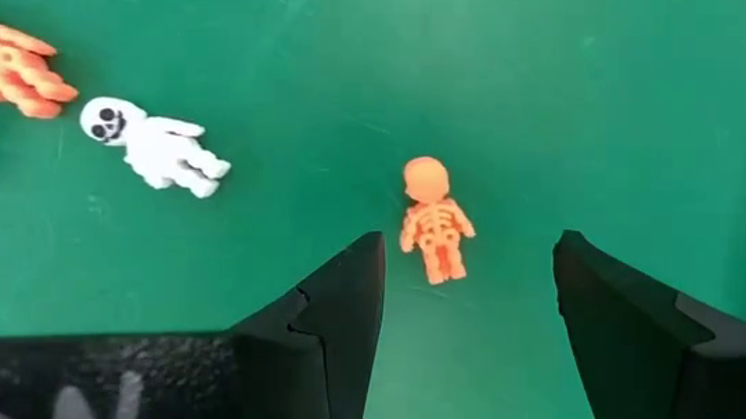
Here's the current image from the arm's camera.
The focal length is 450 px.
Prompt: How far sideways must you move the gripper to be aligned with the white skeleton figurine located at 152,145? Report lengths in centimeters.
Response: Left by 9.4 centimeters.

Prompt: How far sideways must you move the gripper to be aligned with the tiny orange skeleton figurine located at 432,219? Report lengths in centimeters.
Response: Left by 1.1 centimeters.

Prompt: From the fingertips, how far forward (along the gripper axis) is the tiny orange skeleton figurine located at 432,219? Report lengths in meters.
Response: About 0.030 meters.

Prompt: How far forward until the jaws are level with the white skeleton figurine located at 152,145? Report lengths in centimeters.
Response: About 3.1 centimeters.

